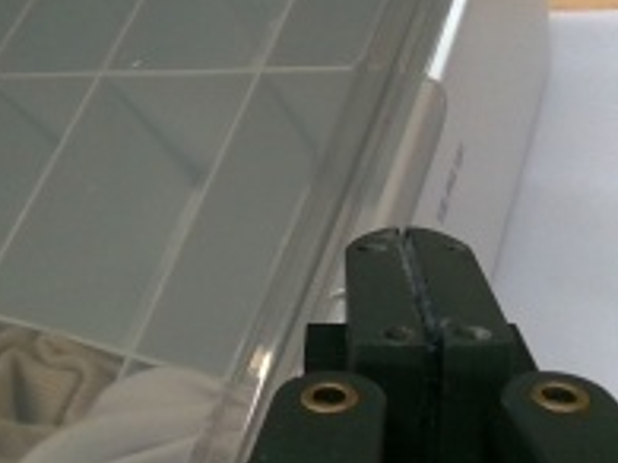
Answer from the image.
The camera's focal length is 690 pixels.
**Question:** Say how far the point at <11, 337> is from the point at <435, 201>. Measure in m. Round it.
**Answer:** 0.11 m

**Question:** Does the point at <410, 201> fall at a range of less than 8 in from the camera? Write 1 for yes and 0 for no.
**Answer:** 1

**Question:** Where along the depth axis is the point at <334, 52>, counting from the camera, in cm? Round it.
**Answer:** 18 cm

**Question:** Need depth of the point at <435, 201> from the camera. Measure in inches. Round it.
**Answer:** 5 in

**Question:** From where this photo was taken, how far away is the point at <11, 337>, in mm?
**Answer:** 171 mm

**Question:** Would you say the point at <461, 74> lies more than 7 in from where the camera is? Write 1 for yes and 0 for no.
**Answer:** 0

